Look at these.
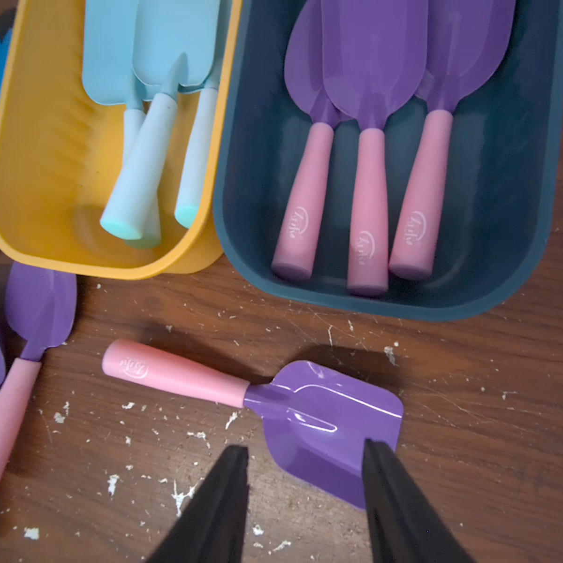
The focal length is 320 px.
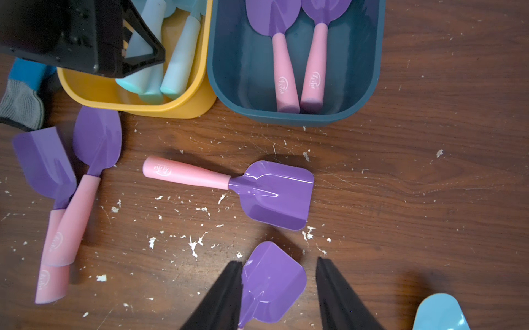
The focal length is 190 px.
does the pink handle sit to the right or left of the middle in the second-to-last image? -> left
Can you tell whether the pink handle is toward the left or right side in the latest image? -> left
